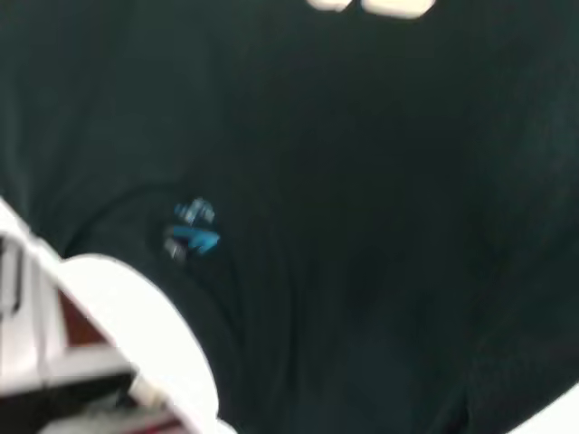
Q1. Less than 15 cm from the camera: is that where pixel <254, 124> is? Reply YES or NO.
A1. NO

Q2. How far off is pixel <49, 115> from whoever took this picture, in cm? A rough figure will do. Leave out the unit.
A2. 38

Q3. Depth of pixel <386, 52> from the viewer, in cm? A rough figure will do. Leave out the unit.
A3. 25

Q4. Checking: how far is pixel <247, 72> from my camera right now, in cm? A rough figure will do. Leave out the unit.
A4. 29

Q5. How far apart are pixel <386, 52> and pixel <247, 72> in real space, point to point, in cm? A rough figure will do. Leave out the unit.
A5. 8

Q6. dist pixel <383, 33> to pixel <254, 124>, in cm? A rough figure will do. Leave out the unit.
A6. 8

